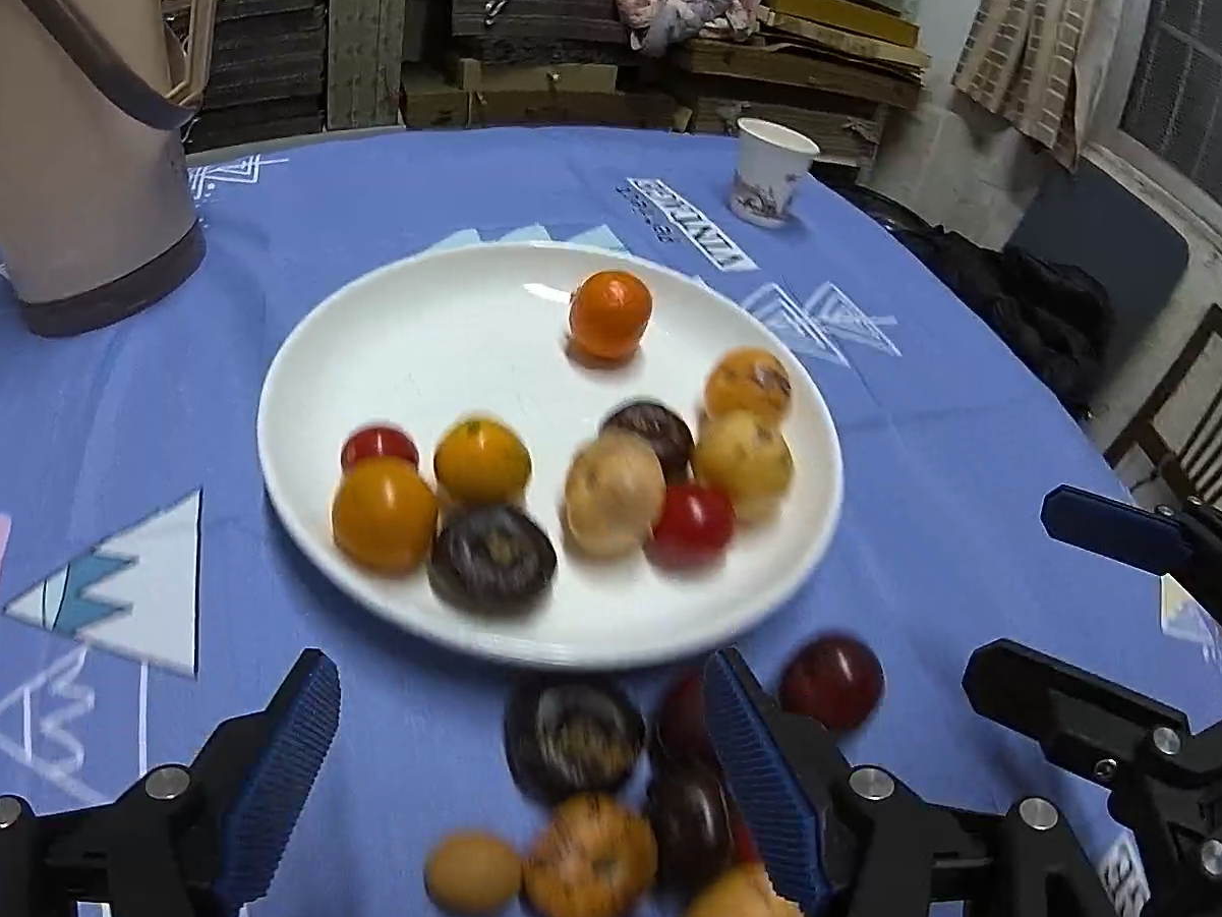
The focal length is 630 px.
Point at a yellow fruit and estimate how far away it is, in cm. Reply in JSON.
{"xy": [482, 466], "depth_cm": 23.1}
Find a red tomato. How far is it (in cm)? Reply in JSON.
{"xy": [375, 439], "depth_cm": 23.8}
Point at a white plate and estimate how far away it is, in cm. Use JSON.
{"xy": [426, 342], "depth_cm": 32.2}
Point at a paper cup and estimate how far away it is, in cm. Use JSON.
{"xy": [776, 158], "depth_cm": 43.5}
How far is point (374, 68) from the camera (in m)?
1.084
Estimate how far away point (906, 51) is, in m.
1.078
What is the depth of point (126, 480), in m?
0.261
